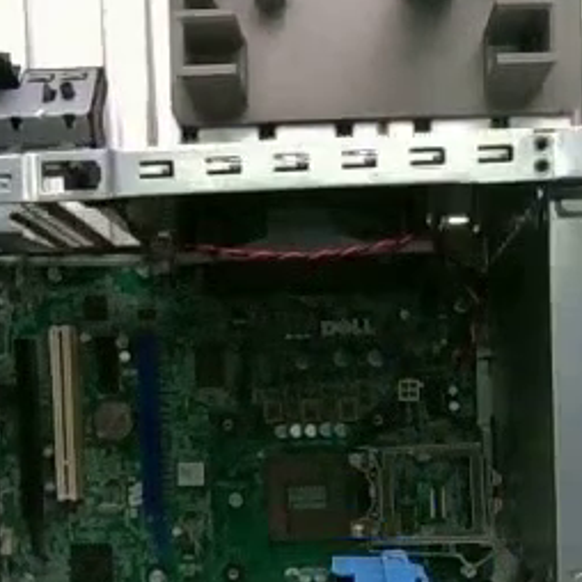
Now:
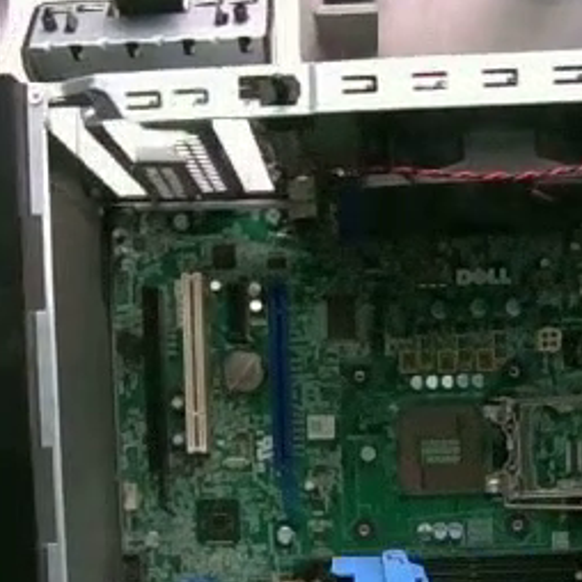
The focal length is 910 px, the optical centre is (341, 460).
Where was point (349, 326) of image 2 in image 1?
[218, 376]
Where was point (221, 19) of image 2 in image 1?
[48, 96]
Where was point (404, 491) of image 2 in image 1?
[272, 536]
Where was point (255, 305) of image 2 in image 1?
[124, 356]
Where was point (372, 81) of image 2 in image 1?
[168, 166]
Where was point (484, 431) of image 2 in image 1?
[349, 479]
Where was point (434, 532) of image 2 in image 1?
[300, 577]
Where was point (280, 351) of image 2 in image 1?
[150, 401]
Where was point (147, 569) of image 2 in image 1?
out of view
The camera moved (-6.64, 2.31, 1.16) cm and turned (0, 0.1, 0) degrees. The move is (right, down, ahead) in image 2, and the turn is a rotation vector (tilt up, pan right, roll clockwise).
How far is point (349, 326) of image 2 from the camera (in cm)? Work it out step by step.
In image 1: (218, 376)
Lens distortion: small
Corrected for the turn = (218, 376) rotated by (0, -0.1, 0) degrees = (216, 376)
Disparity in x = 216 − 349 = -133 px
Pixels from centre = 216 − 341 = -125 px
Depth = (focal length × move right − pixels from centre × move ahead) ÷ disparity = (910 × (-6.64) − (-125) × 1.16) ÷ (-133) = (-6042.4 − (-145)) ÷ (-133) = -5897.4 ÷ (-133) = 44.3 cm
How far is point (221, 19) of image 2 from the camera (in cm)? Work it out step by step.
In image 1: (48, 96)
Lens distortion: small
Corrected for the turn = (48, 96) rotated by (0, -0.1, 0) degrees = (46, 96)
Disparity in x = 46 − 221 = -175 px
Pixels from centre = 46 − 341 = -295 px
Depth = (focal length × move right − pixels from centre × move ahead) ÷ disparity = (910 × (-6.64) − (-295) × 1.16) ÷ (-175) = (-6042.4 − (-342.2)) ÷ (-175) = -5700.2 ÷ (-175) = 32.6 cm
